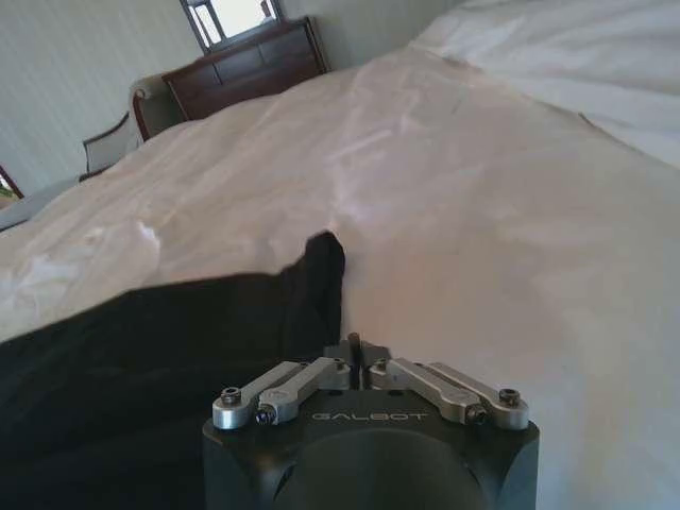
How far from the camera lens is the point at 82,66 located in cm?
340.2

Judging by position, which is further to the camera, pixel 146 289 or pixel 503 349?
pixel 146 289

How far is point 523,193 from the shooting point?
344mm

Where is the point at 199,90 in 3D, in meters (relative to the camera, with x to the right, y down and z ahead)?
(-1.004, -1.239, 3.052)

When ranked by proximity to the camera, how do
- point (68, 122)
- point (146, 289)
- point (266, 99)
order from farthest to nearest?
point (68, 122), point (266, 99), point (146, 289)

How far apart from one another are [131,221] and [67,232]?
23.6 cm

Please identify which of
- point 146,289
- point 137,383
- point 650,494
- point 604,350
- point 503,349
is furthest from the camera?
point 146,289

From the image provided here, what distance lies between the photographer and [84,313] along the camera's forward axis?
408mm

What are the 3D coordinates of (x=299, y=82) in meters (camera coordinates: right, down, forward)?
(-0.261, -1.267, 2.978)

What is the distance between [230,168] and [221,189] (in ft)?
0.34

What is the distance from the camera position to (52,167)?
383.4 centimetres

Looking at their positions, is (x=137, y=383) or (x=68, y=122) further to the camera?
(x=68, y=122)

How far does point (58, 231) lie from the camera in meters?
0.83

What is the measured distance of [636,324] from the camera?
20.5 cm

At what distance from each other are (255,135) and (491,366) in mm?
861

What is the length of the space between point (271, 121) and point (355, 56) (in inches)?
102.68

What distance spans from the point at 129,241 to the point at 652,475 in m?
0.60

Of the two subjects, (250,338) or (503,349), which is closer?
(503,349)

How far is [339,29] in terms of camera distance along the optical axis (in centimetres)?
322.1

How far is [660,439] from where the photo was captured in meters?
0.17

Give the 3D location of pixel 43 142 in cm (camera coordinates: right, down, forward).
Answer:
(-263.9, -104.7, 372.3)

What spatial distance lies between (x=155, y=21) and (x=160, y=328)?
3676 mm

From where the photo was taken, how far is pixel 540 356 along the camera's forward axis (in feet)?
0.71
